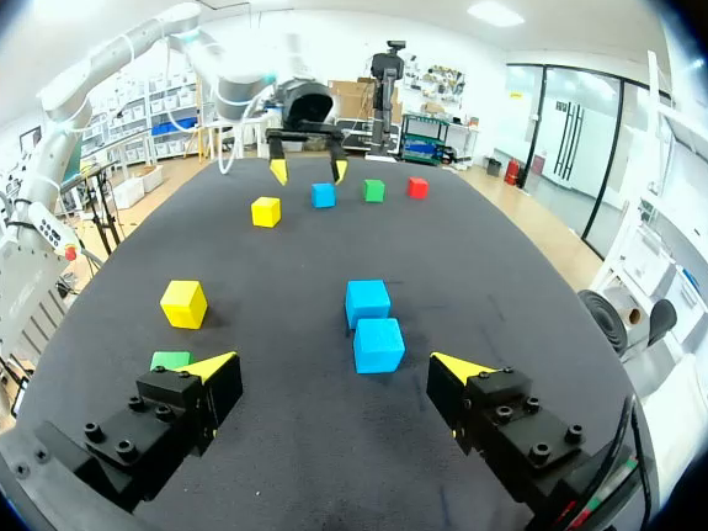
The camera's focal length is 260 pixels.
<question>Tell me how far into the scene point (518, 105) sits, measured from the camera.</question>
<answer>3.271m</answer>
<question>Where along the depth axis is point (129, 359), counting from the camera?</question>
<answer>0.149m</answer>
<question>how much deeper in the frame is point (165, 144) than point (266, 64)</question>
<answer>2.902m</answer>
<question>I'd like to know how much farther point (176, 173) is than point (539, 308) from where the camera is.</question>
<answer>2.579m</answer>
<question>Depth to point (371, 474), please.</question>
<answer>0.120m</answer>
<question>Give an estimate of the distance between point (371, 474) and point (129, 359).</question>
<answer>0.209m</answer>
